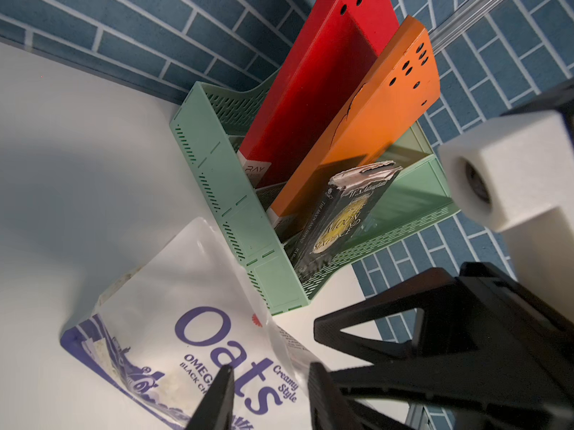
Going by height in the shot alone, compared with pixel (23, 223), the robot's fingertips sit lower.
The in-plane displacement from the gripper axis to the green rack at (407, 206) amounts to 25.2 cm to the right and 7.8 cm down.
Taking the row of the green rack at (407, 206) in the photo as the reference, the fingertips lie below it.
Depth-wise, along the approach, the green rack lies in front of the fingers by 35.5 cm.
